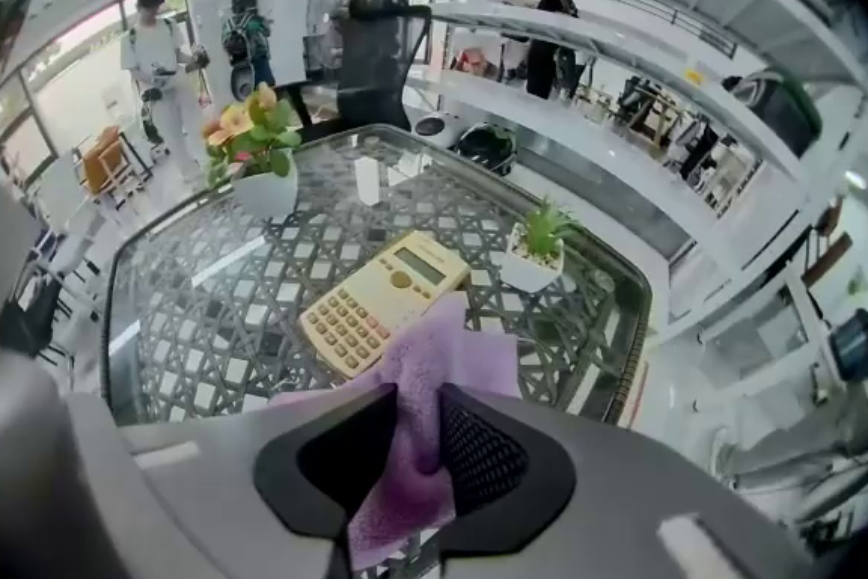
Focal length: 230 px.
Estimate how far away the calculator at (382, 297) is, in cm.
20.9
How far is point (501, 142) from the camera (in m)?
1.090
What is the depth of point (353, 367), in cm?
15.6
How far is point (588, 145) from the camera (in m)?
0.646
